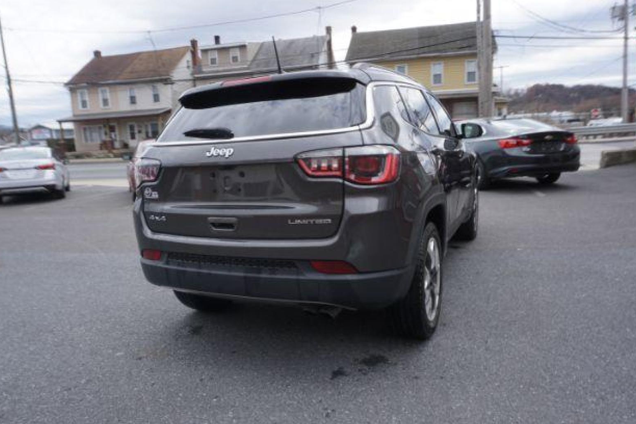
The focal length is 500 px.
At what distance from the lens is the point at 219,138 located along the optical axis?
3.10 m

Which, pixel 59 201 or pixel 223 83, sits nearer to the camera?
pixel 223 83

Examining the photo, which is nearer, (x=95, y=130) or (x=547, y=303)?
(x=547, y=303)

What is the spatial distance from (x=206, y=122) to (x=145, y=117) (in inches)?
1689

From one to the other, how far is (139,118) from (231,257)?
43851 millimetres

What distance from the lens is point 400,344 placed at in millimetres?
3391

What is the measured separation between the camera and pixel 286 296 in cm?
287

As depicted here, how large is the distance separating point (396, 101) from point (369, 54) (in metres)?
35.5

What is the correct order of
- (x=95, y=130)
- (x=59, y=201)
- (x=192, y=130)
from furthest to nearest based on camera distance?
1. (x=95, y=130)
2. (x=59, y=201)
3. (x=192, y=130)

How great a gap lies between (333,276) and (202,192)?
0.98 metres

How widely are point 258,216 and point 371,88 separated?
1054 mm

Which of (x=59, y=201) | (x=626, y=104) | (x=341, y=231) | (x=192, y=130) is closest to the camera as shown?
(x=341, y=231)

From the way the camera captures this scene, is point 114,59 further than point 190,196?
Yes

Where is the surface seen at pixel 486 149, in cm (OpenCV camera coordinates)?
(341, -126, 1015)

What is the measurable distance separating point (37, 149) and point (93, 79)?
116 ft

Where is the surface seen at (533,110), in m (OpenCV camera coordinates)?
(29.43, -13.81, 68.52)

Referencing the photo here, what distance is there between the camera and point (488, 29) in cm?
1895

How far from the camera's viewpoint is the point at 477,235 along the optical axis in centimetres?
655

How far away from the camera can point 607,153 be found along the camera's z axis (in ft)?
43.2

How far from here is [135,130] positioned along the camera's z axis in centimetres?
4417

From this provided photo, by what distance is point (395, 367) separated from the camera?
3.10 meters

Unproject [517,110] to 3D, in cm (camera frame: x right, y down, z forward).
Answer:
(2781, -1418, 7008)

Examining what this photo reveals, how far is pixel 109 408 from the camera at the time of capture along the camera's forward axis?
9.14ft
